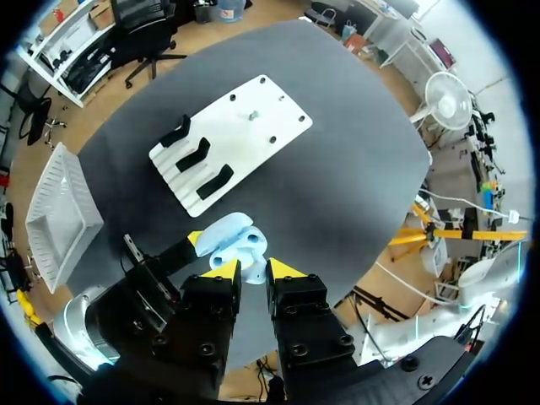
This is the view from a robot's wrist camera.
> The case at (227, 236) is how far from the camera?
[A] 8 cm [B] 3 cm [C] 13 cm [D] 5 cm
C
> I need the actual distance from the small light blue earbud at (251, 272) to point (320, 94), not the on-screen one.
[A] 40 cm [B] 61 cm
A
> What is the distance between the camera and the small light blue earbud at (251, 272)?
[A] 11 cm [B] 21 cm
A
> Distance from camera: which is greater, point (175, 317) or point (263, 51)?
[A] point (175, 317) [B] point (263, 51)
B
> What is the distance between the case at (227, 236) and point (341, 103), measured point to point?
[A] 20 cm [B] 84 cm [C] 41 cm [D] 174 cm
C
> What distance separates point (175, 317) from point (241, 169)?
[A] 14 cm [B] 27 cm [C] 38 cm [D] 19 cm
B
